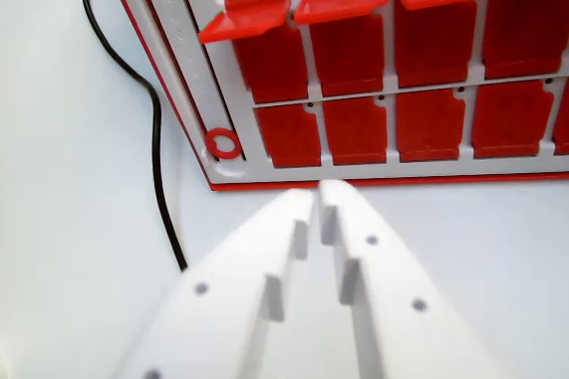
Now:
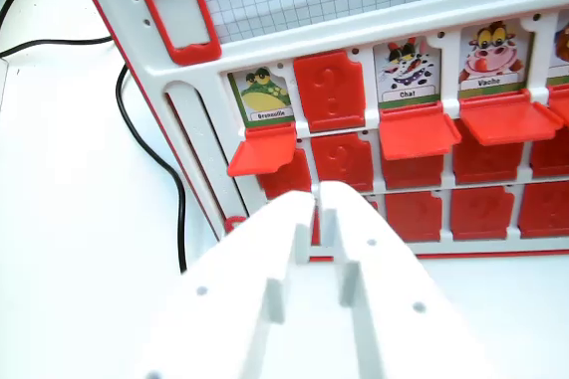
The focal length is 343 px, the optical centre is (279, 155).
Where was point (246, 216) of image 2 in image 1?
[230, 127]
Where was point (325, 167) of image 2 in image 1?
[325, 58]
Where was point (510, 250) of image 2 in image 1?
[536, 167]
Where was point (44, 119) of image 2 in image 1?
[4, 29]
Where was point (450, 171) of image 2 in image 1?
[479, 59]
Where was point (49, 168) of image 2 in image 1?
[9, 82]
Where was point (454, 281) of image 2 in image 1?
[466, 204]
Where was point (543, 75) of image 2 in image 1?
out of view
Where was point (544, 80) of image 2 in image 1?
out of view
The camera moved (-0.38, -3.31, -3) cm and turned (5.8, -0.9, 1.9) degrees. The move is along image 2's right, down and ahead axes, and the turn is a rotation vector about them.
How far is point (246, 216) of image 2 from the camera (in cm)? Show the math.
Match in image 1: (230, 127)
Lens distortion: small
With the camera's turn undone = (230, 127) rotated by (-5.8, 0.9, -1.9) degrees = (235, 163)
Shift in y = 163 - 216 = -53 px
Pixels from centre = 163 - 155 = 8 px
Depth = (focal length × move down - pixels from centre × move ahead) / shift = (343 × (-3.31) - 8 × (-3)) / (-53) = (-1135.33 - (-24)) / (-53) = -1111.33 / (-53) = 21.0 cm
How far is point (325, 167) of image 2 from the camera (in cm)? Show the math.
Match in image 1: (325, 58)
Lens distortion: small
With the camera's turn undone = (325, 58) rotated by (-5.8, 0.9, -1.9) degrees = (327, 93)
Shift in y = 93 - 167 = -74 px
Pixels from centre = 93 - 155 = -62 px
Depth = (focal length × move down - pixels from centre × move ahead) / shift = (343 × (-3.31) - (-62) × (-3)) / (-74) = (-1135.33 - 186) / (-74) = -1321.33 / (-74) = 17.9 cm
